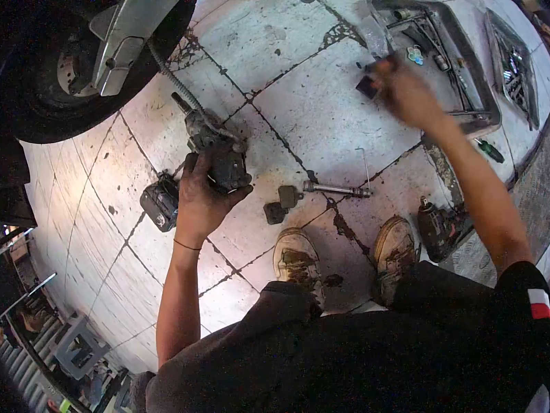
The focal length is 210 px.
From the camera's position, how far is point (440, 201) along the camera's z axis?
410 millimetres

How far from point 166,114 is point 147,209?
0.240 metres

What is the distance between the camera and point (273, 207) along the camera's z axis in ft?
1.575

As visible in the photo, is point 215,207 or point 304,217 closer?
point 215,207

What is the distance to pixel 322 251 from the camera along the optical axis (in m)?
0.496

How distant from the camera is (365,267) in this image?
492 mm

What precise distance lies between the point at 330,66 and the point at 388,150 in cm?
22.6

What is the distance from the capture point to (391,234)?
1.281 ft

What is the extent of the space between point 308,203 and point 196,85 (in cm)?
39.7

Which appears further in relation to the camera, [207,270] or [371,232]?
[207,270]

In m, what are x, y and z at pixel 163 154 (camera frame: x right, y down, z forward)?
(-0.292, -0.137, 0.483)

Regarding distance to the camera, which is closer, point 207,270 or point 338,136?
point 338,136

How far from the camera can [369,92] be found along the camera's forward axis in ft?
1.233

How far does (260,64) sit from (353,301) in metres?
0.648

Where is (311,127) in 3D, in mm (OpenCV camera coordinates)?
(75, -168, 422)

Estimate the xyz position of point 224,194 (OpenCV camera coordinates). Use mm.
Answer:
(-82, -19, 332)

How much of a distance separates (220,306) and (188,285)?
0.366 meters

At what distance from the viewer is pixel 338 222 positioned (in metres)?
0.470

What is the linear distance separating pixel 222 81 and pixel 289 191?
30.4 centimetres

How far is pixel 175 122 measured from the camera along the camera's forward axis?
0.453 metres

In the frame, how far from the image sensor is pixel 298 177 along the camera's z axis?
0.454 meters
